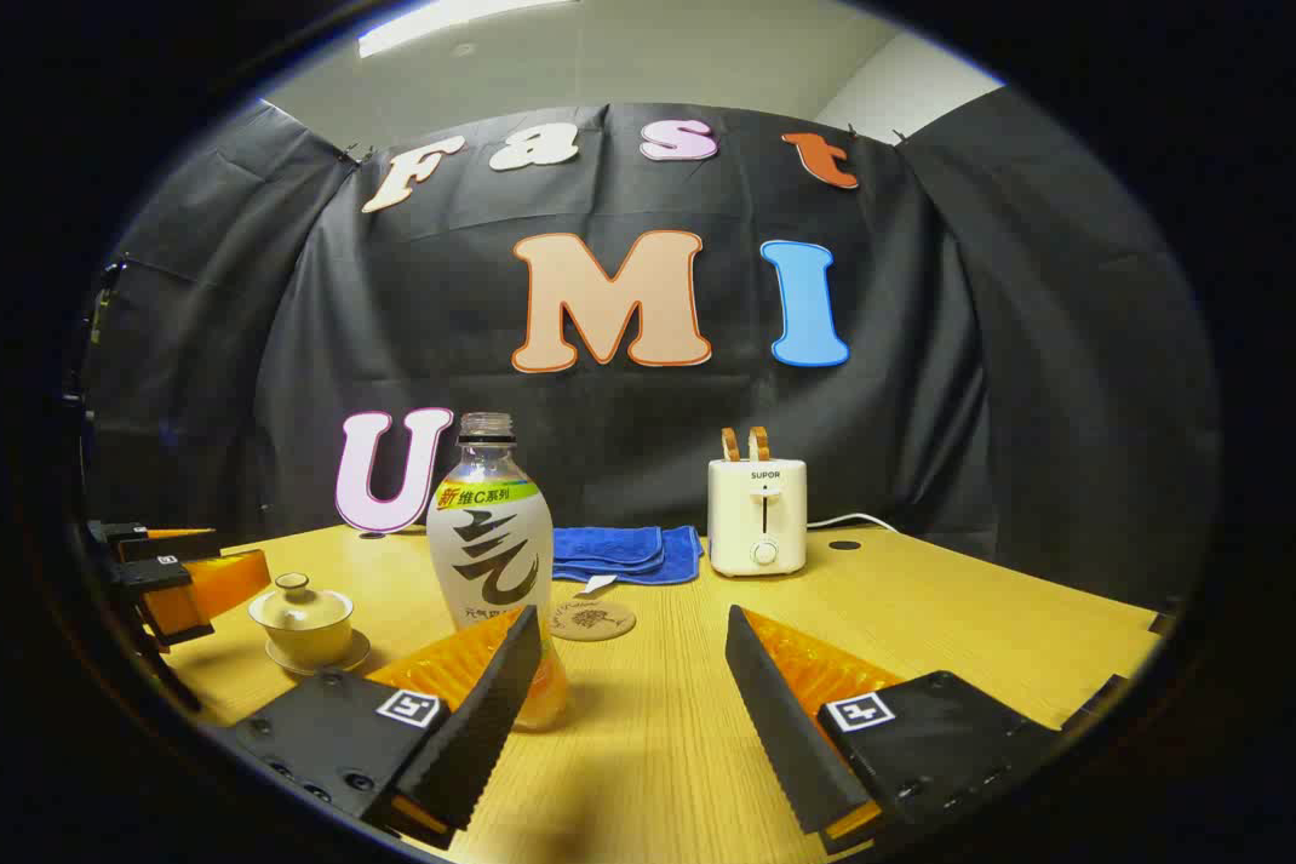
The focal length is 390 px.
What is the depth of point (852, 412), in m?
0.693
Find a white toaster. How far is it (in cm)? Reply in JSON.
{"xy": [760, 514], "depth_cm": 46.5}
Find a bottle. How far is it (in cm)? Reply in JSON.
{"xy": [491, 558], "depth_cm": 15.8}
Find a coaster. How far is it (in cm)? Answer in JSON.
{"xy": [591, 621], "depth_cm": 35.7}
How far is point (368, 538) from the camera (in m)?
0.637
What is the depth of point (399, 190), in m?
0.712
